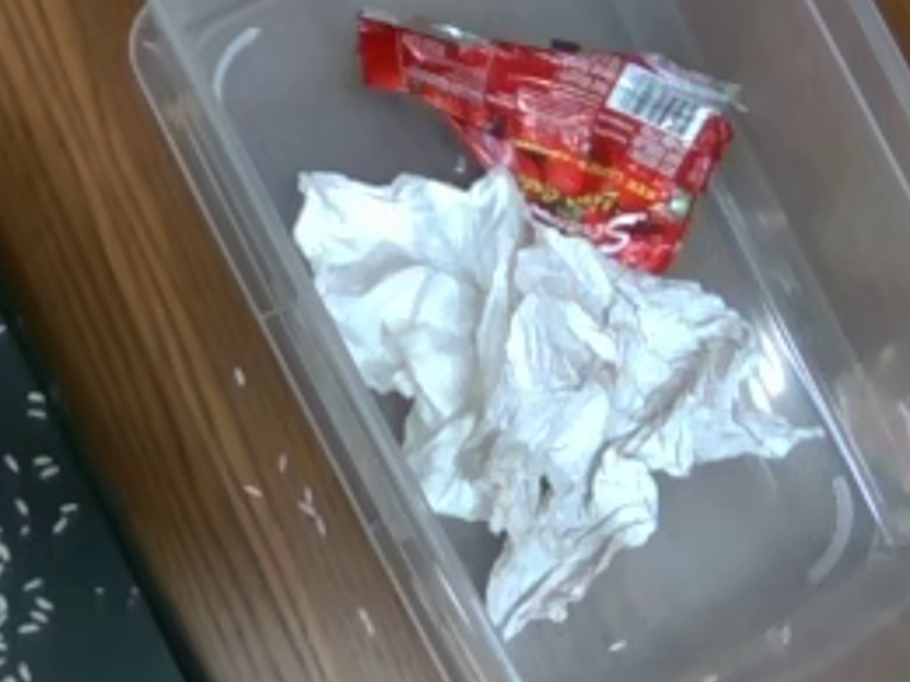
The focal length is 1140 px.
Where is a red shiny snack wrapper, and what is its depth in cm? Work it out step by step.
Pixel: (607, 127)
Opposite edges: (361, 48), (706, 186)
Size in pixels = √((706 - 361)² + (186 - 48)²) = 372 px
Physical size ≈ 12.8 cm
Distance from the camera = focal length · physical size / size in pixels = 1140 · 12.8 / 372 = 39.2 cm
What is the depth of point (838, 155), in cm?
36.5
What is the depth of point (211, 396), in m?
0.41
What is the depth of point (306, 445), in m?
0.41
